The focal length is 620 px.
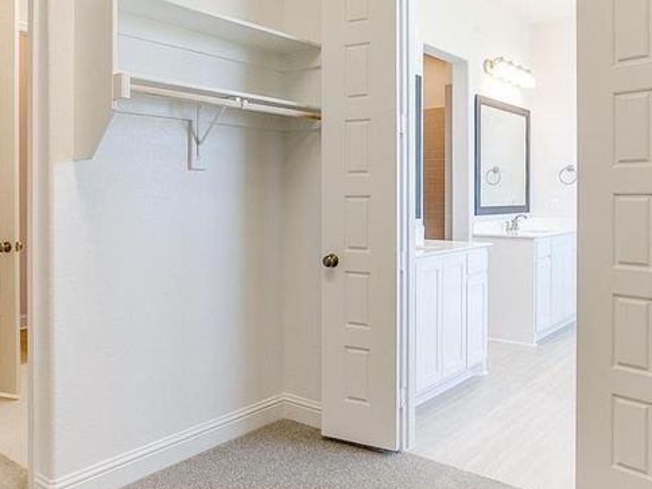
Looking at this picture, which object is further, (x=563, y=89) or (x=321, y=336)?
(x=563, y=89)

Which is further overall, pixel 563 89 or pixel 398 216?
pixel 563 89

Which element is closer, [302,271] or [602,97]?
[602,97]

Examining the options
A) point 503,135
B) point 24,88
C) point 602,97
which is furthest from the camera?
point 503,135

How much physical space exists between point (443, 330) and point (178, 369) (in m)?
1.55

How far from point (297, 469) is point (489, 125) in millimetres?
3607

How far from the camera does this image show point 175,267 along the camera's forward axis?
9.10 ft

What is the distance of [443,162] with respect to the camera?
201 inches

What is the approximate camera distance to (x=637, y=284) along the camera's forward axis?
208cm

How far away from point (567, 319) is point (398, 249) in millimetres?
3283

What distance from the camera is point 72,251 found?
2.37 m

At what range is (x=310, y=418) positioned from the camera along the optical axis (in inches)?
127

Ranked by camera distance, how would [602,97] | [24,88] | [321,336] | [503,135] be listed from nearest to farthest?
[602,97]
[321,336]
[24,88]
[503,135]

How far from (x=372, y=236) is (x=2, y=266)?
2196 millimetres

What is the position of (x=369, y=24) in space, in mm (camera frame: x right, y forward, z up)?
(198, 2739, 994)

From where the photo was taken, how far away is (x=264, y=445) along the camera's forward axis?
2979 millimetres

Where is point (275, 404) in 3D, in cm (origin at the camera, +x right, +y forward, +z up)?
(-26, 329, -82)

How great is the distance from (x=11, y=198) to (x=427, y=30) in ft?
9.65

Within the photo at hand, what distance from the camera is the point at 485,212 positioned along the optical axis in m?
5.34

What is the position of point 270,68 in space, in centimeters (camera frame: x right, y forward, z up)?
(-28, 312, 90)

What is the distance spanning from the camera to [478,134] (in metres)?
5.13

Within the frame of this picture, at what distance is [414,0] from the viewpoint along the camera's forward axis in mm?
2799

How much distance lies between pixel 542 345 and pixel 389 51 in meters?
3.09
